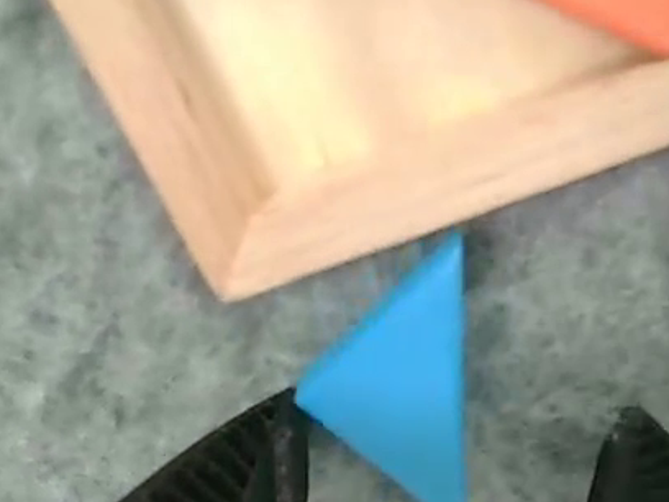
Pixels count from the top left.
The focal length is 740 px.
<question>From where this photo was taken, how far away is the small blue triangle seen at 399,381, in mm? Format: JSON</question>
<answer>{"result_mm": 114}</answer>
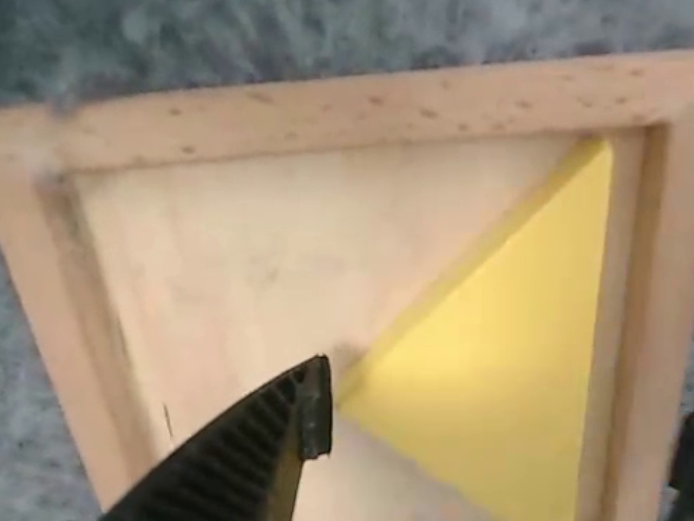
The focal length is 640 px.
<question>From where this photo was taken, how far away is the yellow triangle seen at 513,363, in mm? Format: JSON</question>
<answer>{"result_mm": 137}</answer>
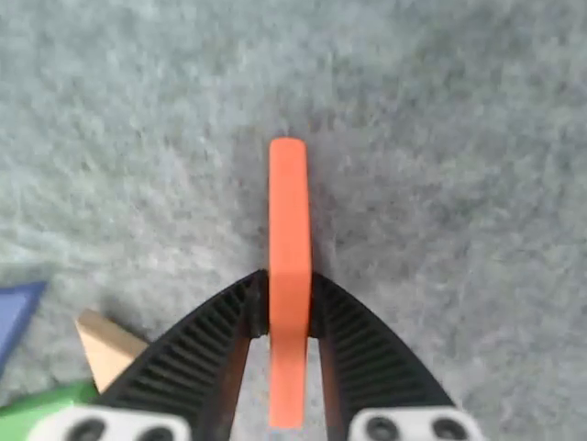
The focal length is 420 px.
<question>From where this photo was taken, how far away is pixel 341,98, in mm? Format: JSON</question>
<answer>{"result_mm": 104}</answer>
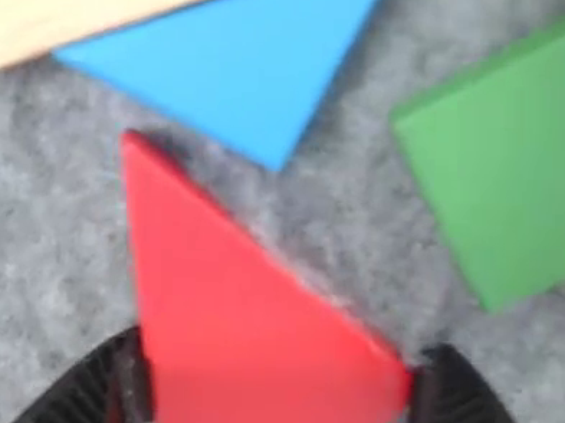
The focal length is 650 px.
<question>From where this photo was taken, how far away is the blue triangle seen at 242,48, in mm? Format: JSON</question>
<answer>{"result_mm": 87}</answer>
